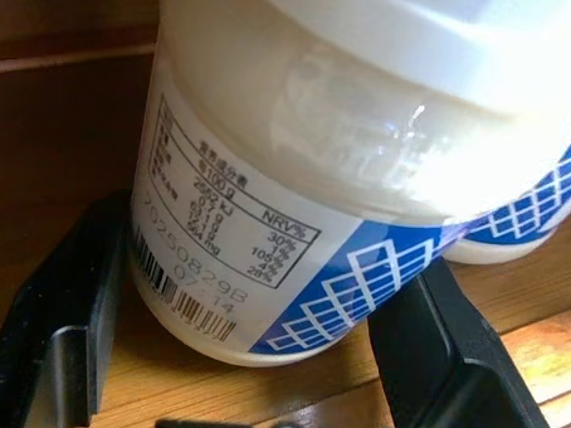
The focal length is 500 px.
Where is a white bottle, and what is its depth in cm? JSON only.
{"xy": [347, 102], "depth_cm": 5.4}
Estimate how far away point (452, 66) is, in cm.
5.0
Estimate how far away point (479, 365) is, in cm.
7.3
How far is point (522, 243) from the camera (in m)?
0.123
